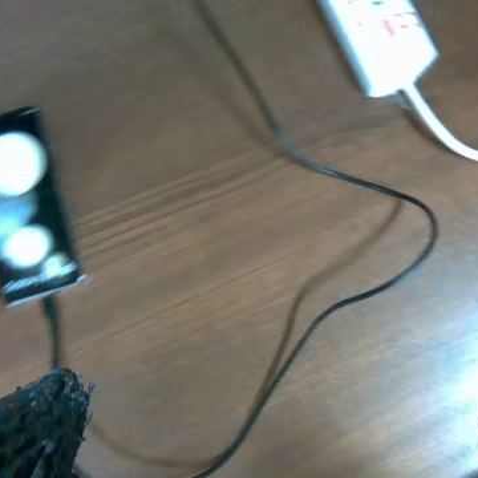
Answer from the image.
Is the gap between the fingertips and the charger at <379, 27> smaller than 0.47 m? yep
